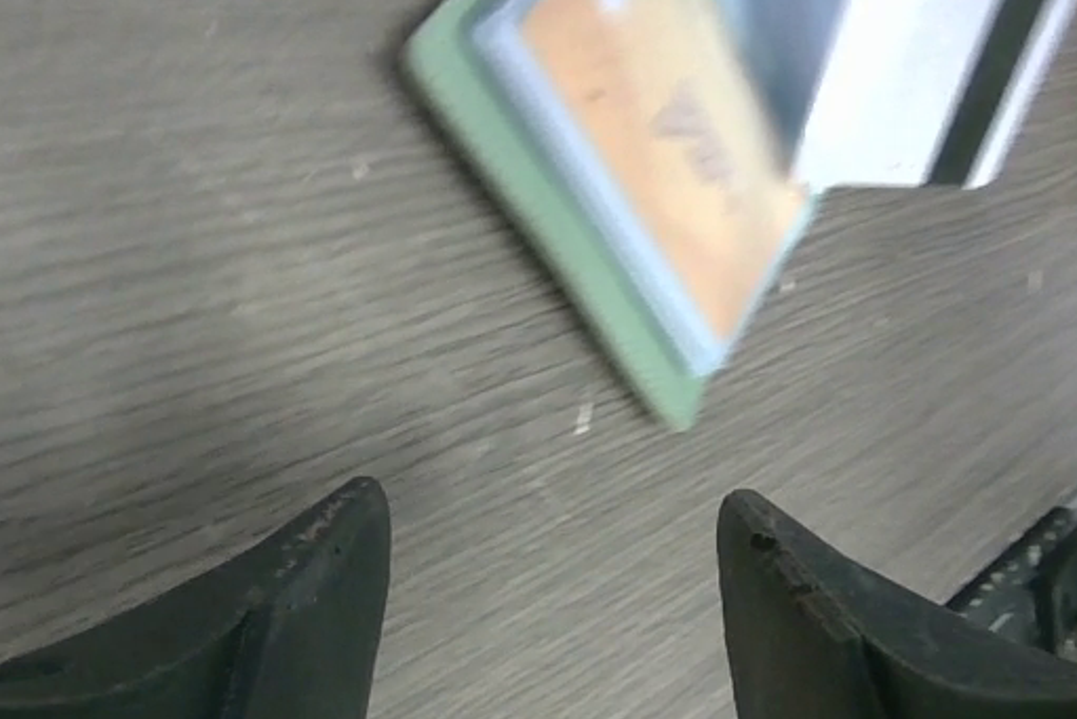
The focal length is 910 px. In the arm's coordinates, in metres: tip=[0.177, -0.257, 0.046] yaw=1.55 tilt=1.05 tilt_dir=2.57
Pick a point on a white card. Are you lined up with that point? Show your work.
White card: at (903, 28)
Spot straight below the gripper: (432, 483)
Gap right in the picture ≈ 0.085 m
Gap up in the picture ≈ 0.094 m
Picture right, in the arm's axes = (cos(yaw), sin(yaw)) = (cos(1.55), sin(1.55)) = (0.021, 1.000)
Picture up, in the arm's axes = (-sin(yaw), cos(yaw)) = (-1.000, 0.021)
Move = gap right × picture right + gap up × picture up = 0.085 × (0.021, 1.000) + 0.094 × (-1.000, 0.021) = (-0.092, 0.087) m
Target = tip + move = (0.177, -0.257) + (-0.092, 0.087) = (0.085, -0.170) m
Distance to move = √((-0.092)² + 0.087²) = 0.127 m
Lined up (within 0.02 m)? 0.127 ≥ 0.02, so no
